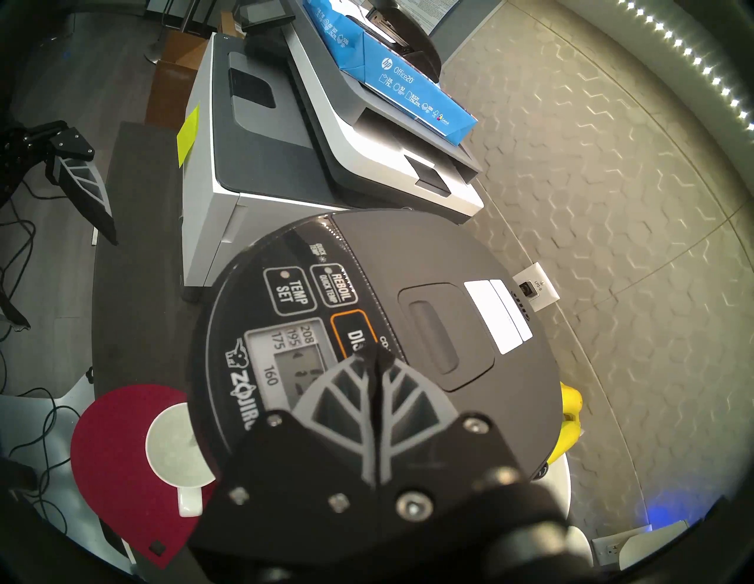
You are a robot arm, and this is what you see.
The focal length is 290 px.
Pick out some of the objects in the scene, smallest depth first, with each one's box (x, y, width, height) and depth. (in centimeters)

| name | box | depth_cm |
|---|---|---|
| white mug | [145, 402, 70, 115] | 23.5 |
| blue HP paper package | [303, 0, 174, 146] | 27.0 |
| white and gray printer | [182, 0, 301, 297] | 34.8 |
| yellow sticky note | [176, 104, 23, 63] | 38.6 |
| white wall outlet | [513, 262, 46, 50] | 49.1 |
| cardboard box | [145, 31, 63, 101] | 123.6 |
| cardboard box | [219, 11, 26, 27] | 152.6 |

